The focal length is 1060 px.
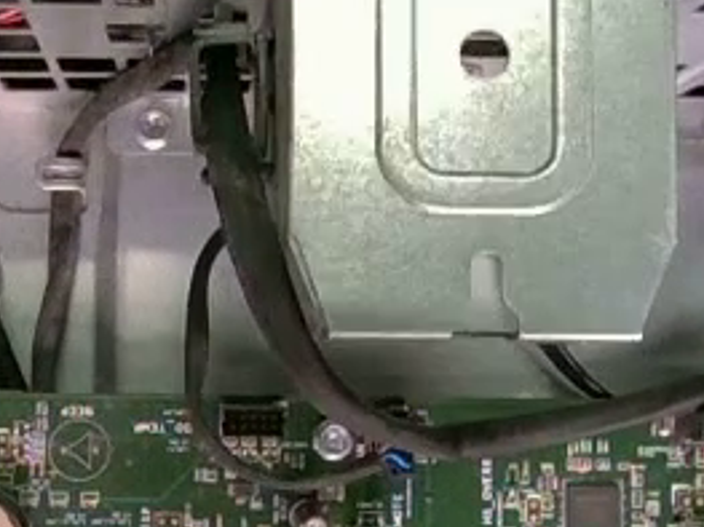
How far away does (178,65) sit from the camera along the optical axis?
0.19 m

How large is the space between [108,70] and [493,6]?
9.1cm

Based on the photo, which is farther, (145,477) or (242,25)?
(145,477)

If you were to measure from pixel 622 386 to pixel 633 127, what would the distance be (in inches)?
4.21

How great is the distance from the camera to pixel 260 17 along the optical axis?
0.503ft

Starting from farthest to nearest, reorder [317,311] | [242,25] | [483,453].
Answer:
[483,453] > [242,25] > [317,311]

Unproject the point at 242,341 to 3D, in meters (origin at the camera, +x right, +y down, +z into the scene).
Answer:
(-0.024, 0.017, 0.225)

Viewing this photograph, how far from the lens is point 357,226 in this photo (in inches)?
5.26

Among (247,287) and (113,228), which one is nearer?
(247,287)

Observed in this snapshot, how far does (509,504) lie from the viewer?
21.7cm

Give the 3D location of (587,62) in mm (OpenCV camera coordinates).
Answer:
(29, -25, 140)

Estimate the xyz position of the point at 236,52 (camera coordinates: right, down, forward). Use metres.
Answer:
(-0.017, -0.031, 0.157)

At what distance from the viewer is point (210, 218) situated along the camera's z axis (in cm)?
22.7

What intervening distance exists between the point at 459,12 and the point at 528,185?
0.077 feet

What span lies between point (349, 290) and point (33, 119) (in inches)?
4.80

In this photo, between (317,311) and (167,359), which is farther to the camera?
(167,359)

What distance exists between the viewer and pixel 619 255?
138 millimetres

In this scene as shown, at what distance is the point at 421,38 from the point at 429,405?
99 mm

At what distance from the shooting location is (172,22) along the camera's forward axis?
0.17 metres

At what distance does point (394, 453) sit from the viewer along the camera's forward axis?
0.680 feet

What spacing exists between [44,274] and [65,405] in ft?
0.11

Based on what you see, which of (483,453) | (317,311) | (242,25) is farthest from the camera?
(483,453)

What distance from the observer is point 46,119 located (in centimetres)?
22.7
